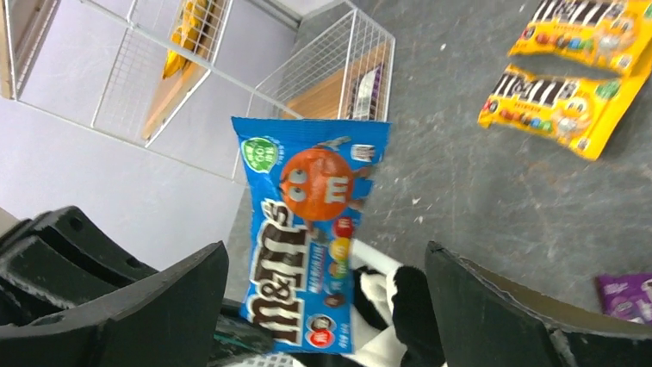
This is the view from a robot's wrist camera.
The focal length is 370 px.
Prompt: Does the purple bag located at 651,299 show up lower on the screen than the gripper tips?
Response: yes

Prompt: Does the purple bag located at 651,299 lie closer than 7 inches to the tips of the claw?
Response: no

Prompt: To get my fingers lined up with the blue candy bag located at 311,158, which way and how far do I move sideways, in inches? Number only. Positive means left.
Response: 0.2

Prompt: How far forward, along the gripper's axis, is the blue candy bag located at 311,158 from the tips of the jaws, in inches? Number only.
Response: 1.4

